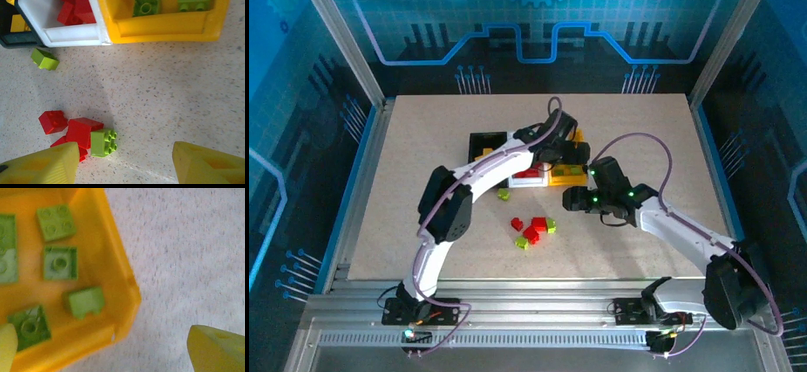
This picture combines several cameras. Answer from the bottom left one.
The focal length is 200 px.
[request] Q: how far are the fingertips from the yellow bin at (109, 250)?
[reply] 75mm away.
